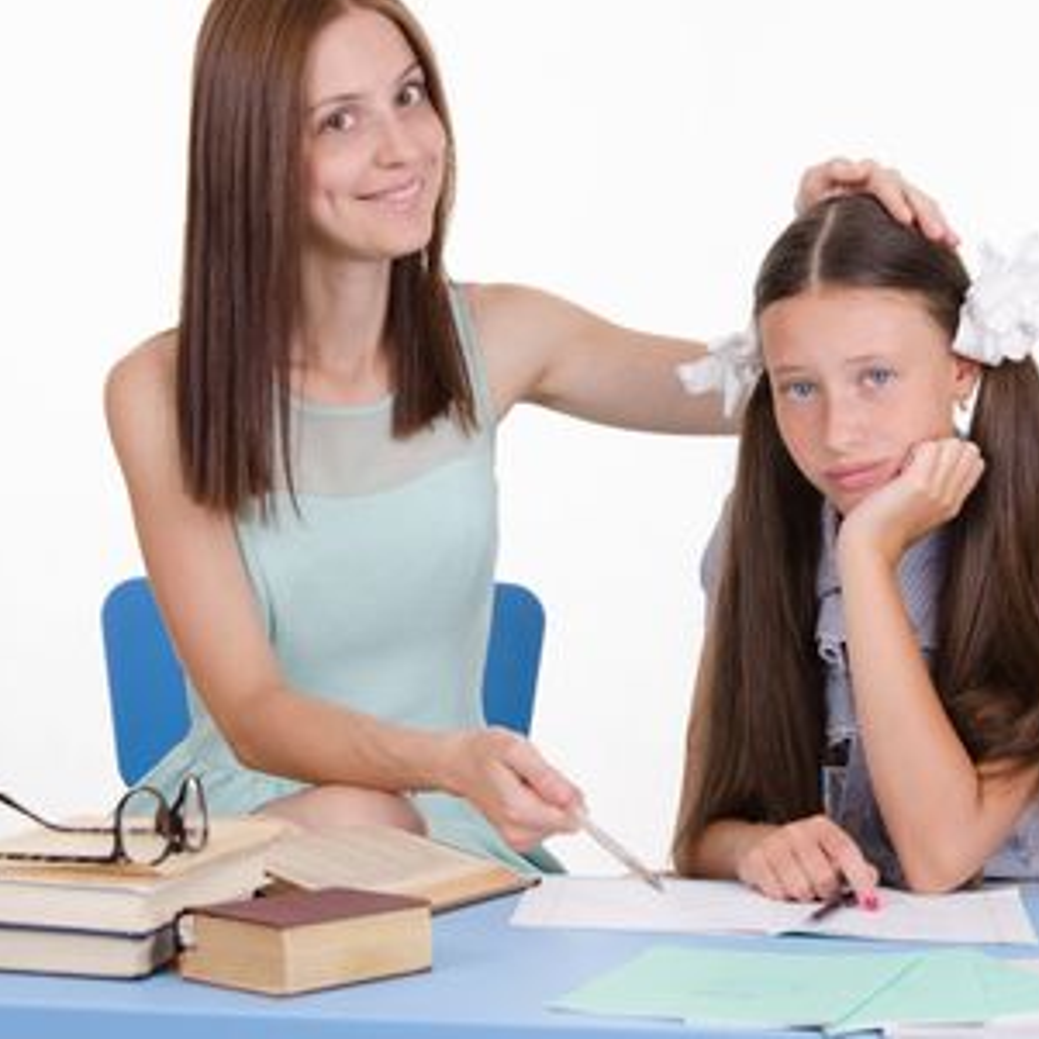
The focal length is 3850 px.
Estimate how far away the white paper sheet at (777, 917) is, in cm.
216.8
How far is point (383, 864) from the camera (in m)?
2.20
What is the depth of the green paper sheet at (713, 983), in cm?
195.6
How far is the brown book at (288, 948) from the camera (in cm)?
195.1
